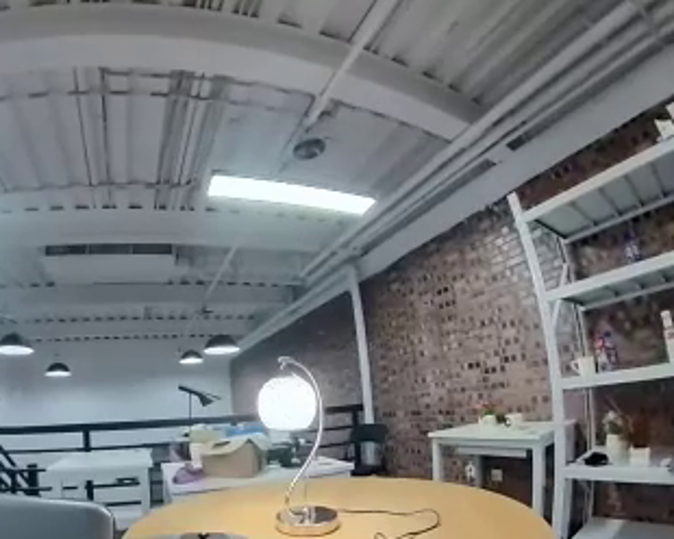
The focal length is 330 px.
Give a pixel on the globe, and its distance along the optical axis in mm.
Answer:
(288, 400), 639 mm

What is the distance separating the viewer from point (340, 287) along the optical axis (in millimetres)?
4265

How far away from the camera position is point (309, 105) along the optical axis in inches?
92.57

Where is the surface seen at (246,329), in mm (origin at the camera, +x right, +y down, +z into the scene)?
(-1399, 921, 5080)

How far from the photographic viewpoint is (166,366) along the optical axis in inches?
169.92

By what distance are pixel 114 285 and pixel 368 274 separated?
10.940ft

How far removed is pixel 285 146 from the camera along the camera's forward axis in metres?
2.66

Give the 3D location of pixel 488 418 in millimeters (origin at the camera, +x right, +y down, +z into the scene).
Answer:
(1131, 959, 2256)

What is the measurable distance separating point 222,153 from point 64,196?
56.28 inches

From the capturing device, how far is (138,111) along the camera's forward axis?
1901 millimetres

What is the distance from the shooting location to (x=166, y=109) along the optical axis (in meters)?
1.99

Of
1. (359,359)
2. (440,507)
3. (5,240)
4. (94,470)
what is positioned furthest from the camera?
(359,359)

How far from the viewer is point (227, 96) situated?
81.67 inches

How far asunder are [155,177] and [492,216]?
266.2 centimetres

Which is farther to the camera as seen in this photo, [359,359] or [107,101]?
[359,359]

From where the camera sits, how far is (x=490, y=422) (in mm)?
2246

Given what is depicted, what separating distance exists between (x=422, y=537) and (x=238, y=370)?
4903mm

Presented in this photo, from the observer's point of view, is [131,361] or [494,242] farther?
[131,361]
